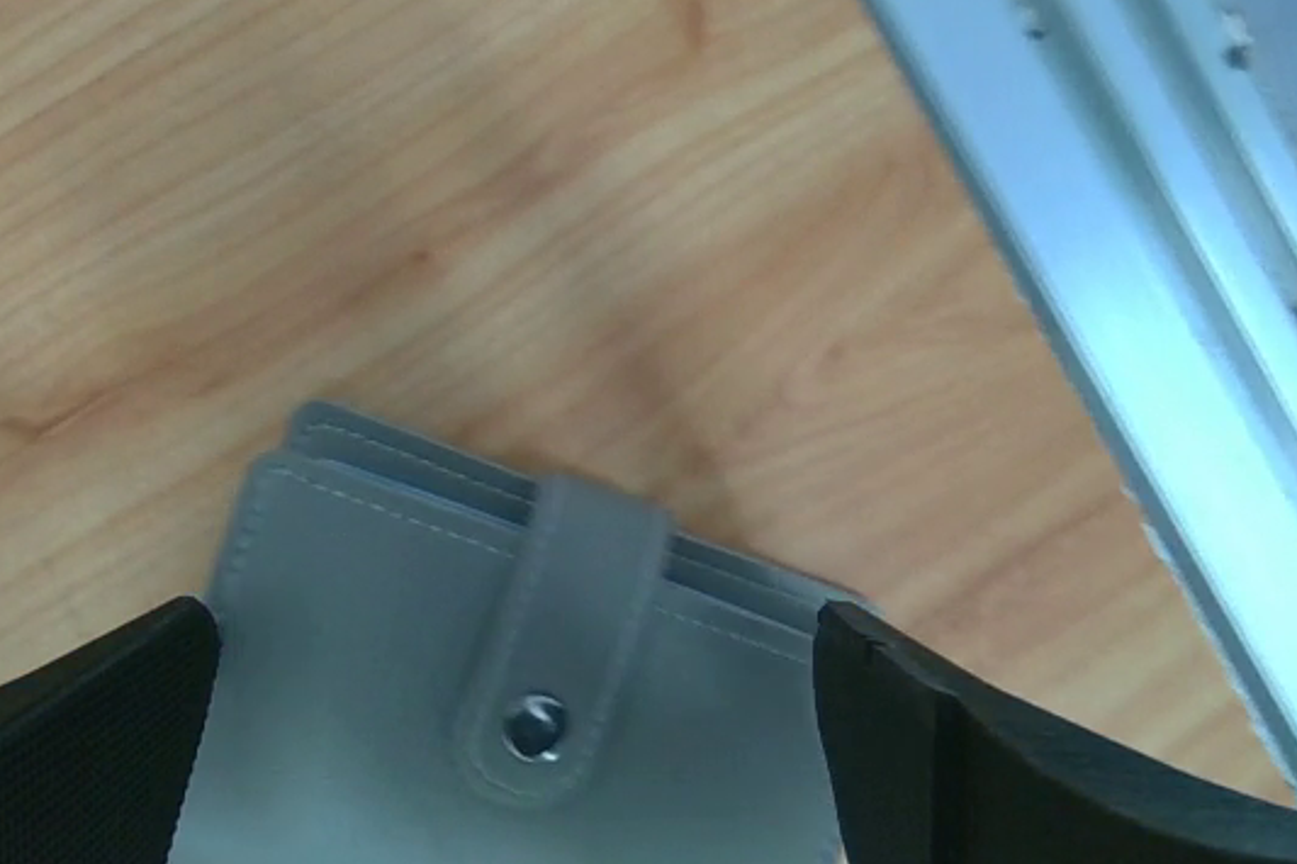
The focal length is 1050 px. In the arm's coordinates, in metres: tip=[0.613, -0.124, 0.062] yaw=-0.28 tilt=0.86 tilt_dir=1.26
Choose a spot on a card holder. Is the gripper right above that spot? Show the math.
Card holder: pixel (509, 792)
Going straight down, the gripper lands at: (513, 620)
Offset right in the image ≈ 0.000 m
Offset up in the image ≈ -0.026 m
Image right, in the arm's axes = (cos(yaw), sin(yaw)) = (cos(-0.28), sin(-0.28)) = (0.961, -0.276)
Image up, in the arm's axes = (-sin(yaw), cos(yaw)) = (0.276, 0.961)
Move = offset right * image right + offset up * image up = 0.000 * (0.961, -0.276) + (-0.026) * (0.276, 0.961) = (-0.007, -0.025) m
New position = tip + move = (0.613, -0.124) + (-0.007, -0.025) = (0.606, -0.149) m
Distance to move = sqrt((-0.007)^2 + (-0.025)^2) = 0.026 m
Lined up (within 0.02 m)? 0.026 >= 0.02, so no
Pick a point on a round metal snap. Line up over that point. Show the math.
Round metal snap: pixel (531, 731)
Going straight down, the gripper lands at: (513, 620)
Offset right in the image ≈ 0.003 m
Offset up in the image ≈ -0.017 m
Image right, in the arm's axes = (cos(yaw), sin(yaw)) = (cos(-0.28), sin(-0.28)) = (0.961, -0.276)
Image up, in the arm's axes = (-sin(yaw), cos(yaw)) = (0.276, 0.961)
Move = offset right * image right + offset up * image up = 0.003 * (0.961, -0.276) + (-0.017) * (0.276, 0.961) = (-0.002, -0.017) m
New position = tip + move = (0.613, -0.124) + (-0.002, -0.017) = (0.611, -0.141) m
Distance to move = sqrt((-0.002)^2 + (-0.017)^2) = 0.017 m
Already lined up (within 0.02 m)? 0.017 < 0.02, so yes
